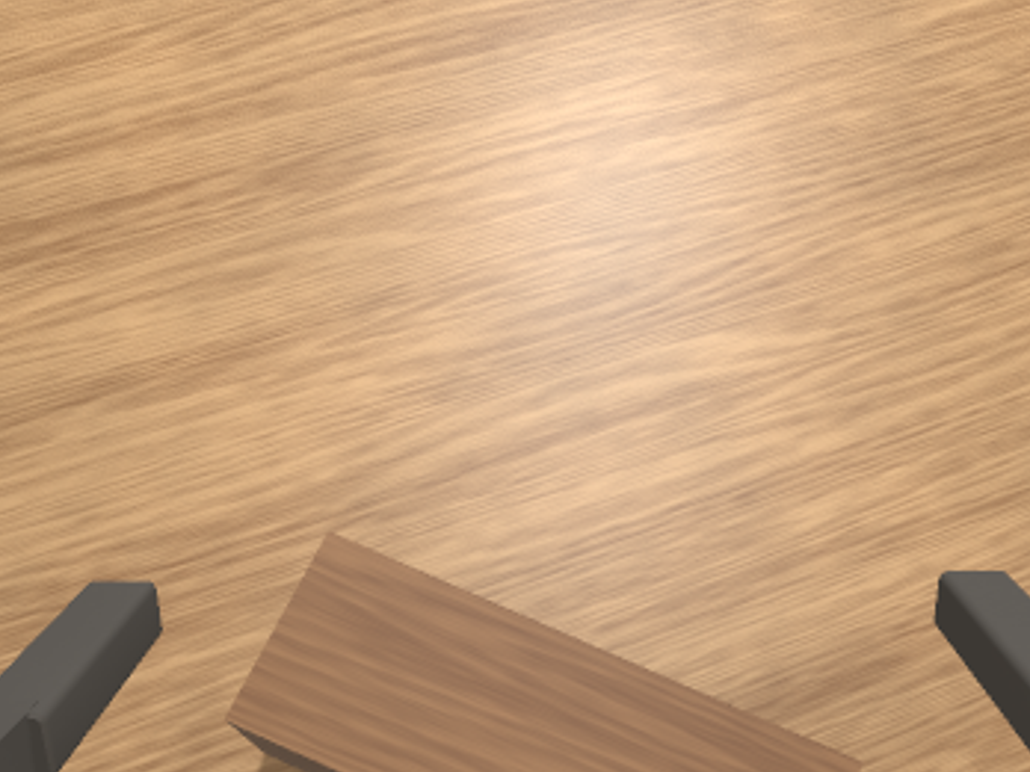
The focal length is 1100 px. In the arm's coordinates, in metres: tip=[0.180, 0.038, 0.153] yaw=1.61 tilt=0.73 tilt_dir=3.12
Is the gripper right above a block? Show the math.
Block: pixel (551, 755)
Going straight down, the gripper lands at: (531, 719)
Offset right in the picture ≈ 0.004 m
Offset up in the picture ≈ -0.007 m
Picture right, in the arm's axes = (cos(yaw), sin(yaw)) = (cos(1.61), sin(1.61)) = (-0.039, 0.999)
Picture up, in the arm's axes = (-sin(yaw), cos(yaw)) = (-0.999, -0.039)
Move = offset right × picture right + offset up × picture up = 0.004 × (-0.039, 0.999) + (-0.007) × (-0.999, -0.039) = (0.007, 0.004) m
Target = tip + move = (0.180, 0.038) + (0.007, 0.004) = (0.187, 0.042) m
Distance to move = √(0.007² + 0.004²) = 0.008 m
Lined up (within 0.02 m)? 0.008 < 0.02, so yes
